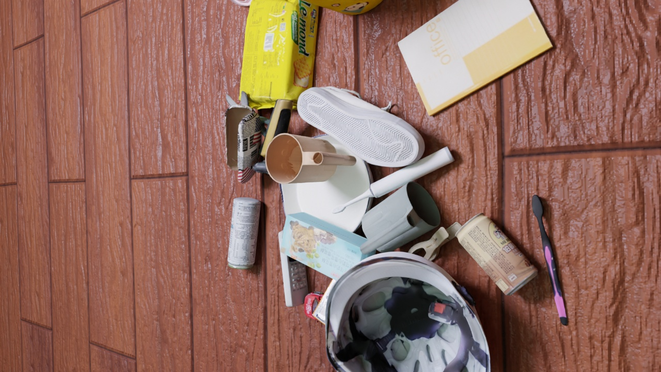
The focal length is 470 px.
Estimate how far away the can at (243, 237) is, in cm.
101.0
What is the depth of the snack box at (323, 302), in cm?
83.9
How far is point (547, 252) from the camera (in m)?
0.671
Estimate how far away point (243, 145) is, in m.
0.902
